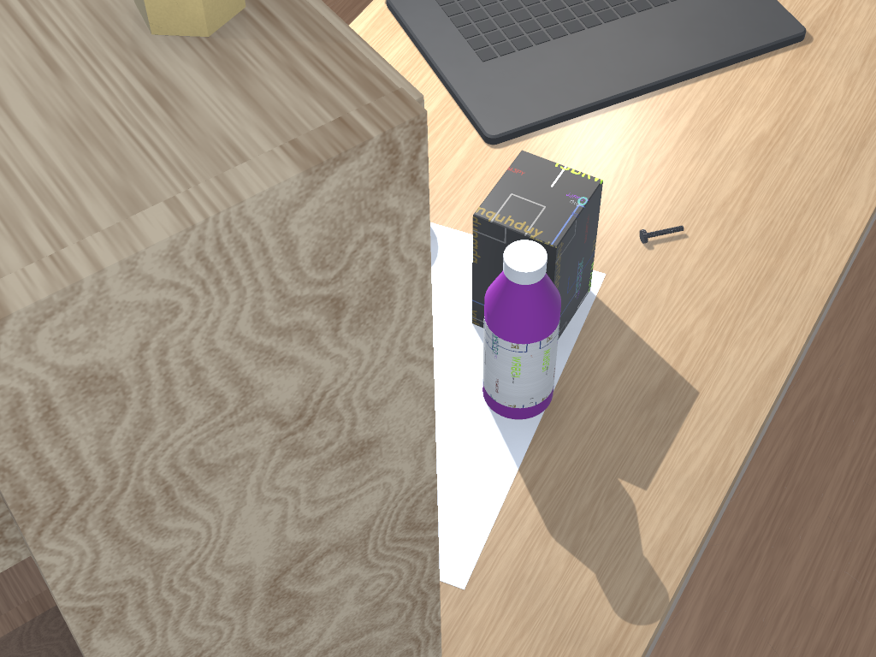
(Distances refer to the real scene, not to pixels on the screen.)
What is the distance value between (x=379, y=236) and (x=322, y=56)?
0.059 meters

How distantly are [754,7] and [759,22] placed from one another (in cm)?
2.4

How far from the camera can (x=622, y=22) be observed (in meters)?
1.287

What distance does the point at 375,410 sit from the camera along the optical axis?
0.490m

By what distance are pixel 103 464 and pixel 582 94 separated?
881 millimetres

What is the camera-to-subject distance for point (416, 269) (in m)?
0.447

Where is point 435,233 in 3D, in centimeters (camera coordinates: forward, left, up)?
(112.8, 0.2, 8.1)

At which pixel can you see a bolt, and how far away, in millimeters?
[659, 233], 1115 millimeters

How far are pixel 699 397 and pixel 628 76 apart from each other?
365 mm

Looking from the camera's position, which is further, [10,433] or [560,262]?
[560,262]

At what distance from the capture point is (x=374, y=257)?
1.404ft

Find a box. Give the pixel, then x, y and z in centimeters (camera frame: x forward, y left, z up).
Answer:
(543, 219), at (96.2, -7.7, 8.0)

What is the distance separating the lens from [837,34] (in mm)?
1289

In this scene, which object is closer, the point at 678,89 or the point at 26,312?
the point at 26,312

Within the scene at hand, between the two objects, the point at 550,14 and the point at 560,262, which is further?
the point at 550,14

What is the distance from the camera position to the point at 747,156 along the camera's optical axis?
1183mm

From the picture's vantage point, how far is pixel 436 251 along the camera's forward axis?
1.115 meters

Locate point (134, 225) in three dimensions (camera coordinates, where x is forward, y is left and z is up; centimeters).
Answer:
(36.8, 8.5, 2.9)

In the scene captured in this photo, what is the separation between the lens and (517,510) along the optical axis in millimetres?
955
